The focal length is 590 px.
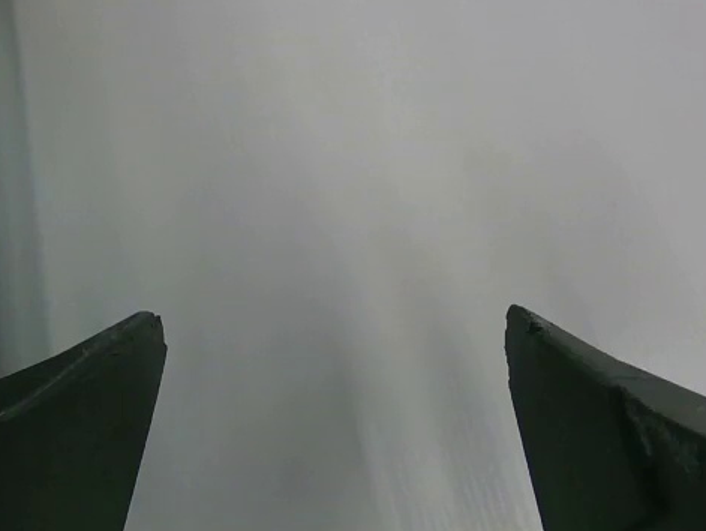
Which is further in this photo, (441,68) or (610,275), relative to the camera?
(441,68)

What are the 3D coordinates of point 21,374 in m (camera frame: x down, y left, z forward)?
(0.019, 0.057, 0.098)

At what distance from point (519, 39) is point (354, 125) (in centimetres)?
8.9

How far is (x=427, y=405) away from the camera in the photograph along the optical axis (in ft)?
0.721

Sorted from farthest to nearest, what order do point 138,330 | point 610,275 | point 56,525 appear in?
point 610,275
point 138,330
point 56,525

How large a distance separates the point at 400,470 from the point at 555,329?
0.107 m

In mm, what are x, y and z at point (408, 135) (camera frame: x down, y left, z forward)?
(-57, -24, 256)

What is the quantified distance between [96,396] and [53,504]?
0.021 metres

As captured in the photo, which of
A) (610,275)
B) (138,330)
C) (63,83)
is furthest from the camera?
(63,83)

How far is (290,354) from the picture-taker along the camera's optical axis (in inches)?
8.89

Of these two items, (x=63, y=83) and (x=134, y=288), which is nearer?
(x=134, y=288)

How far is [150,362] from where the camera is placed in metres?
0.138

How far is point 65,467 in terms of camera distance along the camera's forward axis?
95mm

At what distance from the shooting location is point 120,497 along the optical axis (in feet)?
0.391

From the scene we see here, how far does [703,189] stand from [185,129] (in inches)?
8.79

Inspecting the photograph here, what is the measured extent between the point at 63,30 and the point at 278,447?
0.730ft

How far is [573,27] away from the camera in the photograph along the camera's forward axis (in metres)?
0.275

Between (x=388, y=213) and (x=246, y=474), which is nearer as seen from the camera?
(x=246, y=474)

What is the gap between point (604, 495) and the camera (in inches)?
3.75

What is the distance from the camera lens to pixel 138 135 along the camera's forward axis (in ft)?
0.841

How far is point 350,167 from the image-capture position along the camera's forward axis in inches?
9.89

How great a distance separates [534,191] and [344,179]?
0.080m

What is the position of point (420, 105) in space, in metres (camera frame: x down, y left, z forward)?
(-0.071, -0.030, 0.261)
